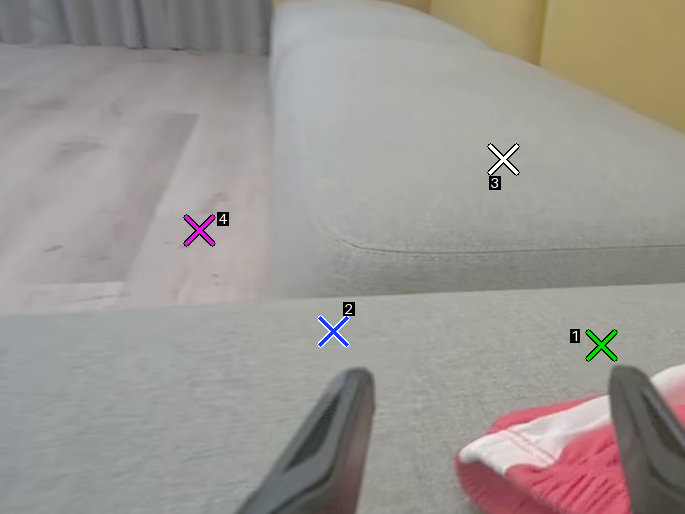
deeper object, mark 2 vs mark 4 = mark 4
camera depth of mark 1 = 246 millimeters
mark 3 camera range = 561 millimeters
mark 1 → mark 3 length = 343 millimeters
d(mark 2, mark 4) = 1116 millimeters
